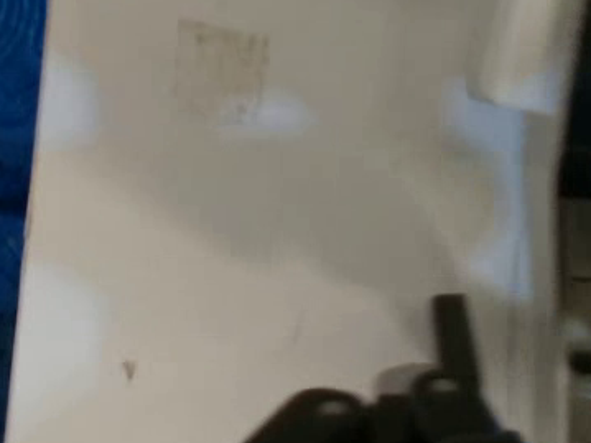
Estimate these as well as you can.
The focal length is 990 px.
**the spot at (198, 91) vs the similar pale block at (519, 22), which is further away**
the spot at (198, 91)

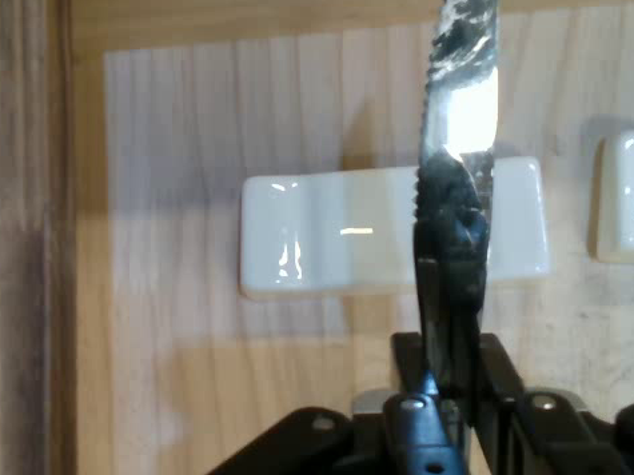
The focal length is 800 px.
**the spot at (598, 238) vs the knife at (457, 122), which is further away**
the spot at (598, 238)

